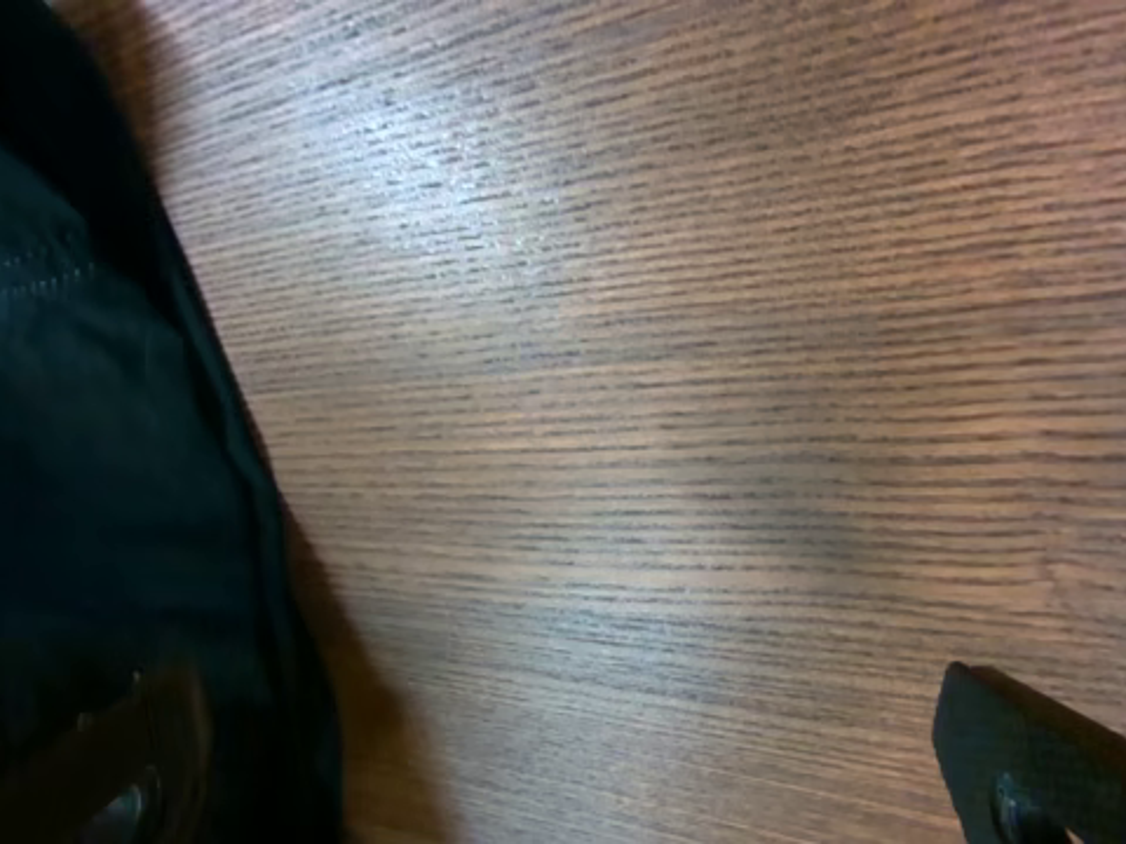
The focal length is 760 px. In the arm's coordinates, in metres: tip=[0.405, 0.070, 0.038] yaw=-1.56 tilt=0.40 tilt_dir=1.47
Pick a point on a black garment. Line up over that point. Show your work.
Black garment: pixel (66, 514)
Spot straight below the gripper: (694, 521)
Gap right in the picture ≈ -0.168 m
Gap up in the picture ≈ -0.032 m
Picture right, in the arm's axes = (cos(yaw), sin(yaw)) = (cos(-1.56), sin(-1.56)) = (0.011, -1.000)
Picture up, in the arm's axes = (-sin(yaw), cos(yaw)) = (1.000, 0.011)
Move = gap right × picture right + gap up × picture up = -0.168 × (0.011, -1.000) + (-0.032) × (1.000, 0.011) = (-0.034, 0.168) m
Target = tip + move = (0.405, 0.070) + (-0.034, 0.168) = (0.371, 0.238) m
Distance to move = √((-0.034)² + 0.168²) = 0.171 m
Lined up before moving (within 0.02 m)? 0.171 ≥ 0.02, so no
